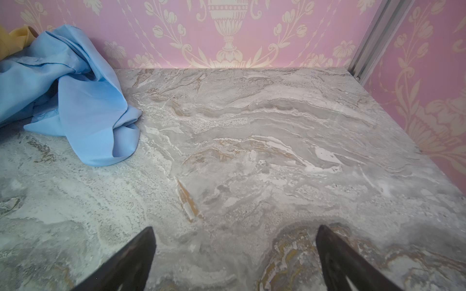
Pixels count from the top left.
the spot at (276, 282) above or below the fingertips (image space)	Below
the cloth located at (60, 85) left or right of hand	Left
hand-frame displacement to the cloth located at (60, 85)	26.8 cm left, 4.6 cm up and 20.7 cm forward
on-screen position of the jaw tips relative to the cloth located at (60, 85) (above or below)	Below
